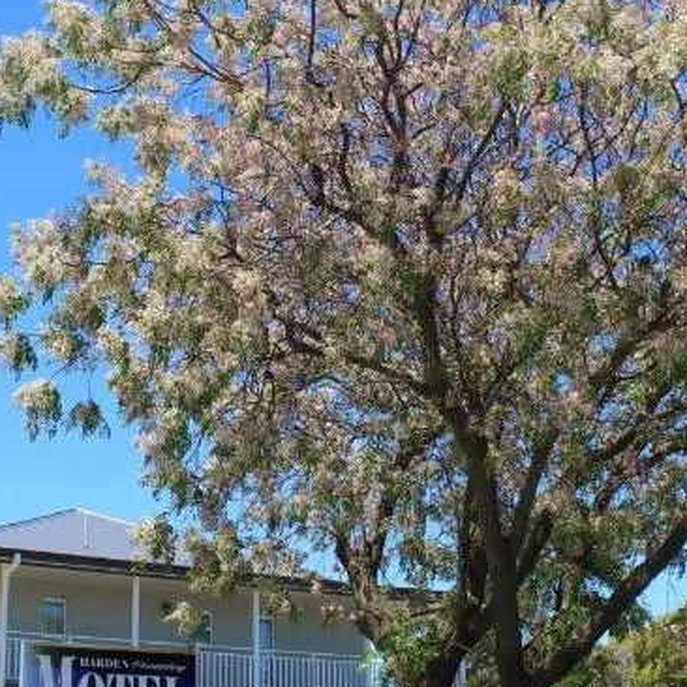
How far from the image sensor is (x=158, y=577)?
27942 millimetres

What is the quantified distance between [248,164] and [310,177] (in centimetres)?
56

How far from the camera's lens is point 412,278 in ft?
37.3

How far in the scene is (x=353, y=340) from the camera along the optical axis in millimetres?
12992

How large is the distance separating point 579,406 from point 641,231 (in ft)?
5.46

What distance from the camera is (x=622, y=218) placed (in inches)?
473

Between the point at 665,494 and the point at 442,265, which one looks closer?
the point at 442,265

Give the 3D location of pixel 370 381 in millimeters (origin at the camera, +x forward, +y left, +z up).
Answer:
(14329, -278, -395)

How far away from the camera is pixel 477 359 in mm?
12674

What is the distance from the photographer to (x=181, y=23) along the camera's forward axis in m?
12.3

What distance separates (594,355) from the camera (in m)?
13.1

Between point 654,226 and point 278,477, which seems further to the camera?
point 278,477

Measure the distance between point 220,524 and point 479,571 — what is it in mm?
2859

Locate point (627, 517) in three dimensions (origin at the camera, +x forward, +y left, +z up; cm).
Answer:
(1392, -283, -173)

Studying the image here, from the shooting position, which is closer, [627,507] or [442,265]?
[442,265]

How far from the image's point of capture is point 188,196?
1237 centimetres

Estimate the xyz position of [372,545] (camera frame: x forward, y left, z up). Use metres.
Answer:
(16.30, -0.34, -2.36)

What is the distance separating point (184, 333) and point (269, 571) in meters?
4.64

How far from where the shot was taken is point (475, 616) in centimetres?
1491

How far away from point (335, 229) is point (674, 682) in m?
44.2

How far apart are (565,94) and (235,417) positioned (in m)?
4.38
